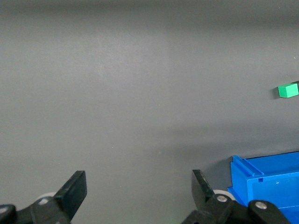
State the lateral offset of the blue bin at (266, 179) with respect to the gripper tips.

Right by 12.2 in.

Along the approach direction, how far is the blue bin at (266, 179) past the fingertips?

11.4 in.

